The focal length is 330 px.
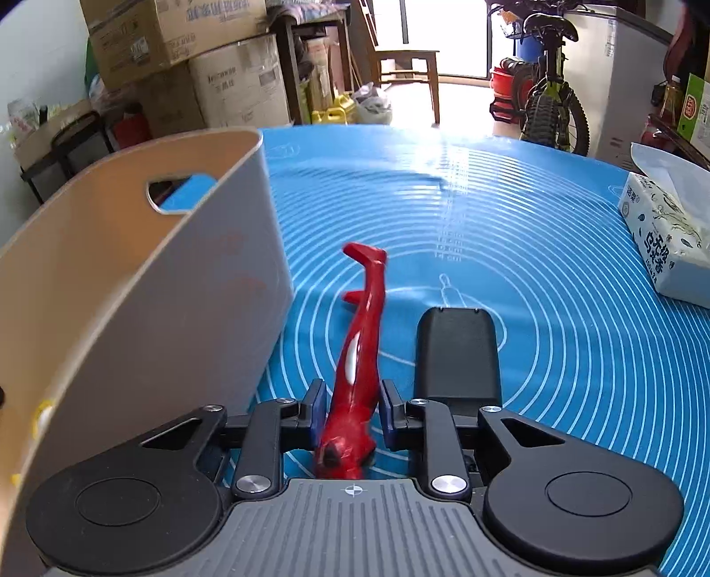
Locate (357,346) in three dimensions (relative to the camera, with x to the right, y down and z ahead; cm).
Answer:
(0.1, 1.4, 13.5)

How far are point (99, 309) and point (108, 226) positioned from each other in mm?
73

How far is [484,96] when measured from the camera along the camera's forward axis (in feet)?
6.487

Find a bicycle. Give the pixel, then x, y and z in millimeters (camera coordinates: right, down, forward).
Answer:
(550,98), at (371, -405, 446)

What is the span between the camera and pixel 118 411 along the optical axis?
0.078 metres

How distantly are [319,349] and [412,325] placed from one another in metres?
0.059

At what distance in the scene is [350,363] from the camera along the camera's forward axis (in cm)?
13.1

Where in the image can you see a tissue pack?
(666, 253)

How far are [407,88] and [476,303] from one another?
2205 mm

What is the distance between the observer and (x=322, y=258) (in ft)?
0.831

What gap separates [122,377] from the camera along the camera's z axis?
7.9 cm

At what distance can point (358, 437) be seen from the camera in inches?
4.43

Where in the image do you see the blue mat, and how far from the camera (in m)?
[555,311], 0.198 m

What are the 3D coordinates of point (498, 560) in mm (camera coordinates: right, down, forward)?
(22, 38, 37)

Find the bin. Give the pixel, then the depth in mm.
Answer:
(178, 289), 100 mm

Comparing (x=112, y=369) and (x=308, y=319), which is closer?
(x=112, y=369)

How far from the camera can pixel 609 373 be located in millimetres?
162

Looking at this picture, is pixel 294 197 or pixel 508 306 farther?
pixel 294 197

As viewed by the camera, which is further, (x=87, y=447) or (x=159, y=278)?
(x=159, y=278)

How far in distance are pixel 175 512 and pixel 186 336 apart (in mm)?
76

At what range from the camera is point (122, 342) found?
78mm
